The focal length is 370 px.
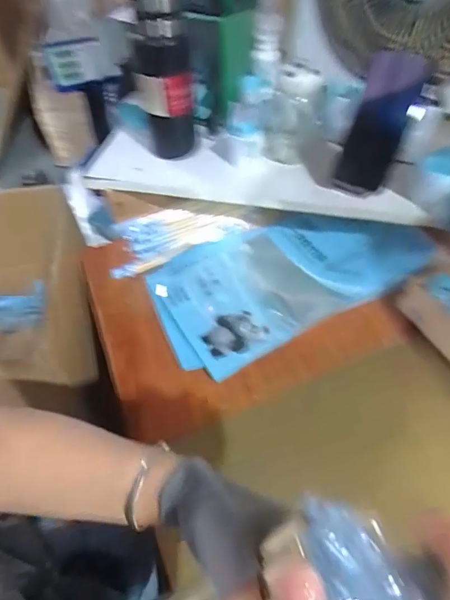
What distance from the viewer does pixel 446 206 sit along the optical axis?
1.606 ft

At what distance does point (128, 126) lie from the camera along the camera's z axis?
0.64 m

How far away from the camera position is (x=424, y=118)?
1.672 ft

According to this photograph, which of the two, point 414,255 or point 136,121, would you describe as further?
point 136,121

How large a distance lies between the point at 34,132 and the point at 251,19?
1.64 metres

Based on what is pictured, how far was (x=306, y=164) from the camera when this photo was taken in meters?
0.59

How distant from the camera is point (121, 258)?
0.62m

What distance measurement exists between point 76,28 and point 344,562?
63.11 inches

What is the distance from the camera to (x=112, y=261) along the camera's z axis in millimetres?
620

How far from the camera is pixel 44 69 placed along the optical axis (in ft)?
4.64

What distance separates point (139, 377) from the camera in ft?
1.67

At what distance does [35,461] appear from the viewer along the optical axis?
0.912 ft

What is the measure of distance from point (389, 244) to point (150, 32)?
444mm

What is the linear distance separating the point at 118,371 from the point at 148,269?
0.18m

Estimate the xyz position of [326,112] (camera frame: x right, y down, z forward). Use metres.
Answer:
(0.179, -0.332, 0.647)

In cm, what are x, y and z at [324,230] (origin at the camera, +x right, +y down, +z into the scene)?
(17.0, -11.8, 62.4)

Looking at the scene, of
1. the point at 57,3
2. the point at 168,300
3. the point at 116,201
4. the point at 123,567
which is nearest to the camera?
the point at 123,567

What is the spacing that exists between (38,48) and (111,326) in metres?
1.33

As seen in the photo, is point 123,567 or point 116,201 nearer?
point 123,567

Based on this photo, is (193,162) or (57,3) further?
(57,3)

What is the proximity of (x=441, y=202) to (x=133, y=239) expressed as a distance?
1.548ft

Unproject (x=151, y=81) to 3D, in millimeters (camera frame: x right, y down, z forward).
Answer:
(-102, -305, 513)

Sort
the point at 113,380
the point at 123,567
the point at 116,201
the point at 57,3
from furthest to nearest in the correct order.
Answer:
the point at 57,3 > the point at 116,201 > the point at 113,380 > the point at 123,567
